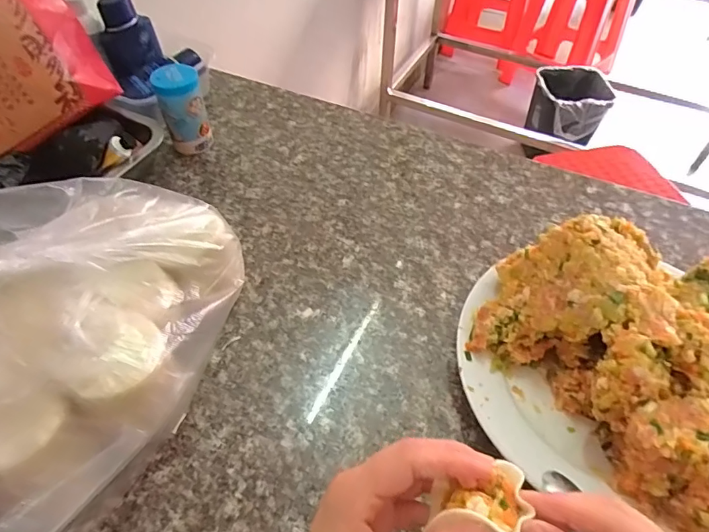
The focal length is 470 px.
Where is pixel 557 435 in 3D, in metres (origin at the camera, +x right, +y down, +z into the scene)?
(0.151, 0.126, 0.353)

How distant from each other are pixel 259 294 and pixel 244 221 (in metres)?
0.098

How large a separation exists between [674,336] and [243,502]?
12.16 inches

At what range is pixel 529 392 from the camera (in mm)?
371

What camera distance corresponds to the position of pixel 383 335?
414 mm

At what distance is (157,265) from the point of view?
1.155 ft

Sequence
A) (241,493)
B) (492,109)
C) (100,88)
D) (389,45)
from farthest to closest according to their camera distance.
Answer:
(492,109)
(389,45)
(100,88)
(241,493)

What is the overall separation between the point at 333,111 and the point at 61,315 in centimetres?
42.5

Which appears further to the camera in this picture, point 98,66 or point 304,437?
point 98,66

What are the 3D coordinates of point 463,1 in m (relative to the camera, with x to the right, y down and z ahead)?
(0.493, -1.190, 2.133)

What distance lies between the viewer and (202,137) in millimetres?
557

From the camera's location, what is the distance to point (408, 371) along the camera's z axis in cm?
39.4

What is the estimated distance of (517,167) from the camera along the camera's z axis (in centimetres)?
55.6

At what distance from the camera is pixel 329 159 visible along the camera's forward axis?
1.833ft

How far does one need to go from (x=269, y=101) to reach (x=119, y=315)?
1.307ft

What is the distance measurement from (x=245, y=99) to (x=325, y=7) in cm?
75.9

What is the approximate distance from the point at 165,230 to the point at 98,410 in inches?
5.44

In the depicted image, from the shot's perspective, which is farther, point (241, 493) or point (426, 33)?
point (426, 33)

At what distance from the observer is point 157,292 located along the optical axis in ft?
1.195

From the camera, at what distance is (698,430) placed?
0.284m

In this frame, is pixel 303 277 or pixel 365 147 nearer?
pixel 303 277

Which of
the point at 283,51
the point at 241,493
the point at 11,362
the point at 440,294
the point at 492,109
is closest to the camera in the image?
the point at 11,362

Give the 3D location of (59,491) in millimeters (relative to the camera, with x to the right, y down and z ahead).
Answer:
(-172, 131, 276)
